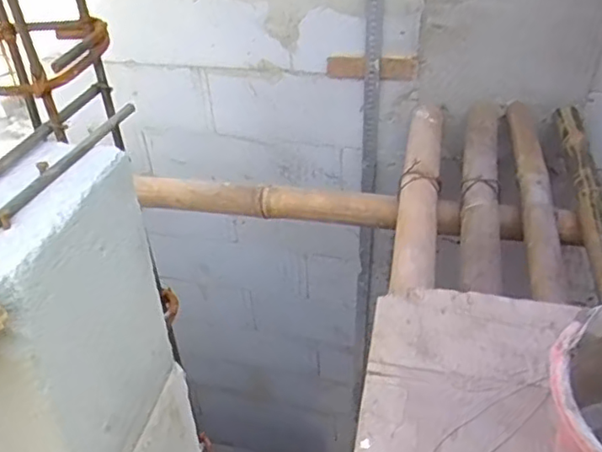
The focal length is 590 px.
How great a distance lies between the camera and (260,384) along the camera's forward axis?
236.0 cm

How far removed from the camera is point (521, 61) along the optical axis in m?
1.395

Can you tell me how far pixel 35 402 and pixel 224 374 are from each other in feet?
7.006

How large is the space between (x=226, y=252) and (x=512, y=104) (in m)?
1.031

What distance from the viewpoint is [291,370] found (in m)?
2.269

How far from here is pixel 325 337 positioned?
2.100m

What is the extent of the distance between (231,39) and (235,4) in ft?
0.297

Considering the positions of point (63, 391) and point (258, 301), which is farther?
point (258, 301)

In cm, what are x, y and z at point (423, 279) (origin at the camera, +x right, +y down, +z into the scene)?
(19.8, 8.7, 95.4)

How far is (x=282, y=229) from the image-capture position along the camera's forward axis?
1.886m

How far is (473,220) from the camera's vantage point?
107.4cm

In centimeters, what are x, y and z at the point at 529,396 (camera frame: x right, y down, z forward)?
(28.8, 21.5, 74.2)

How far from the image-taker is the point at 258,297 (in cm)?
208.6

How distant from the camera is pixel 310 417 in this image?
2.377m

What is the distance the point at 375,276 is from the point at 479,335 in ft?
3.294

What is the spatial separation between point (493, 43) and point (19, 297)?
1351 millimetres

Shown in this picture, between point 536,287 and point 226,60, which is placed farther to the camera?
point 226,60

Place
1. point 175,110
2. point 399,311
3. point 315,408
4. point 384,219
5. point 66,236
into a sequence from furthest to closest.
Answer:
point 315,408 → point 175,110 → point 384,219 → point 399,311 → point 66,236

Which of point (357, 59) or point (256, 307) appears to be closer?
point (357, 59)

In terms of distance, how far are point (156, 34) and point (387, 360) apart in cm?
118.6

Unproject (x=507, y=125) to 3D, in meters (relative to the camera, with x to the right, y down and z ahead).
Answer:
(0.497, -0.242, 1.419)

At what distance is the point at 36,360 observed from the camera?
0.304 m

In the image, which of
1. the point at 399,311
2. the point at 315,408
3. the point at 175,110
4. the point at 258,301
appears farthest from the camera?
the point at 315,408
